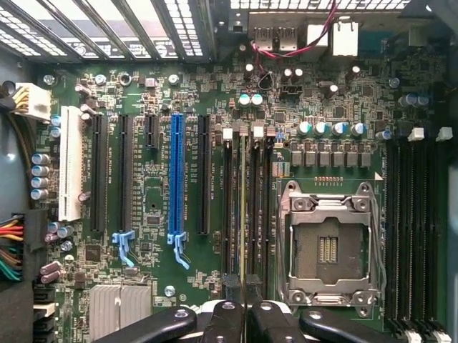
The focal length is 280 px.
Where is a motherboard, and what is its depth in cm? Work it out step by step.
Location: (204, 182)
Opposite edges: (36, 200), (446, 188)
Apparent size = √((446 − 36)² + (200 − 188)²) = 410 px
Real size ≈ 32.0 cm
Depth = focal length × real size / apparent size = 280 × 32.0 / 410 = 21.9 cm
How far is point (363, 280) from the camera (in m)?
0.21
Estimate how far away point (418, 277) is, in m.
0.21
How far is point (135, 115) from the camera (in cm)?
22.2
